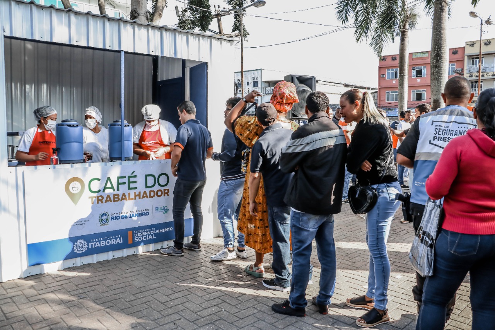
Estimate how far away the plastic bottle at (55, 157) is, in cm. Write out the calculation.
Endpoints: (55, 147), (54, 164)
True span ≈ 19.7 cm
Apparent span = √((55 − 54)² + (164 − 147)²) = 17 px
Focal length ≈ 400 px
Depth = focal length × true span ÷ apparent span = 400 × 19.7 ÷ 17 = 463.5 cm
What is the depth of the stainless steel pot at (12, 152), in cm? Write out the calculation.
Endpoints: (11, 144), (12, 159)
True span ≈ 27.6 cm
Apparent span = √((12 − 11)² + (159 − 144)²) = 15 px
Depth = focal length × true span ÷ apparent span = 400 × 27.6 ÷ 15 = 736.0 cm
